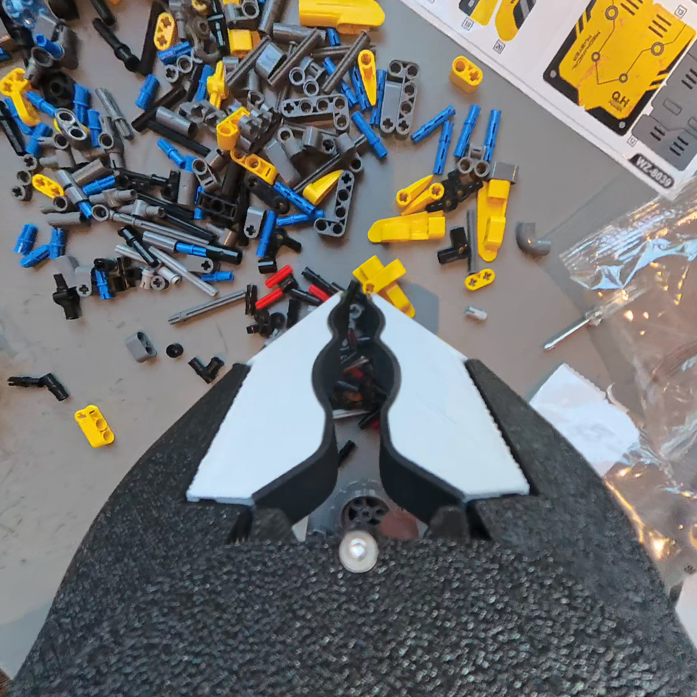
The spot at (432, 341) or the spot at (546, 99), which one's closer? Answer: It looks like the spot at (432, 341) is nearer.
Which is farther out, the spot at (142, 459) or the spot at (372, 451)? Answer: The farther one is the spot at (372, 451).
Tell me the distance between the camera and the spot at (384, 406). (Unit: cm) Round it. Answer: Roughly 8cm.
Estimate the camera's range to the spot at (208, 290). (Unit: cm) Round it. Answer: That's 18cm.
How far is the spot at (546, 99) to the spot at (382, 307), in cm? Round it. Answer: About 14cm, straight-line.
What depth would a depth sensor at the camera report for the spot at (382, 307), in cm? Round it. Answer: It's 12cm away.
